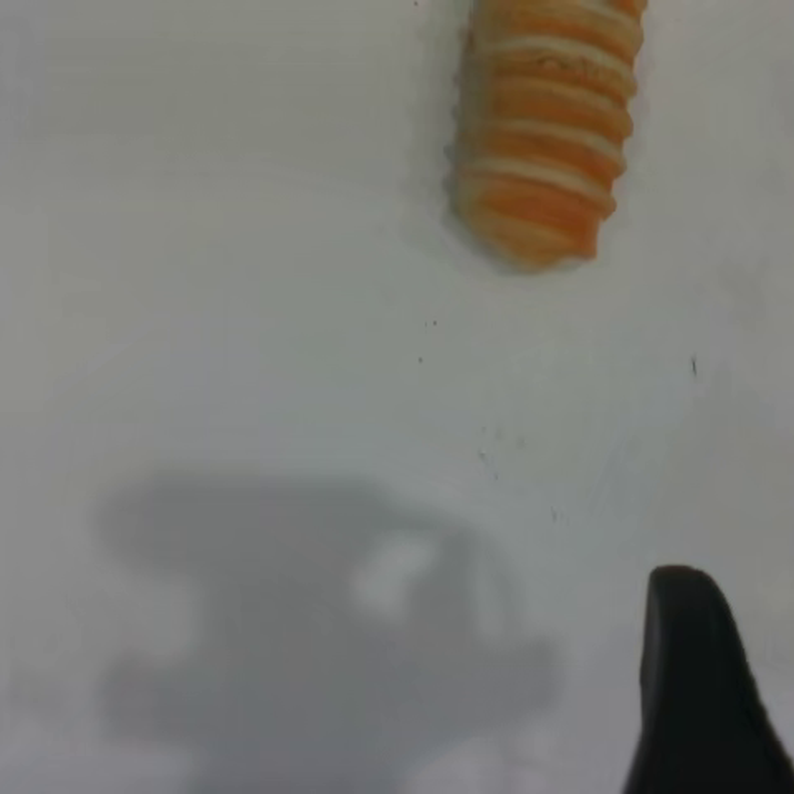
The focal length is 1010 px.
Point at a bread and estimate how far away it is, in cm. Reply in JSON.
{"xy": [550, 83], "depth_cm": 35.6}
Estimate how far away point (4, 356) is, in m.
0.350
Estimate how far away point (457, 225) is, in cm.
38.4
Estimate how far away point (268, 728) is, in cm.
35.2
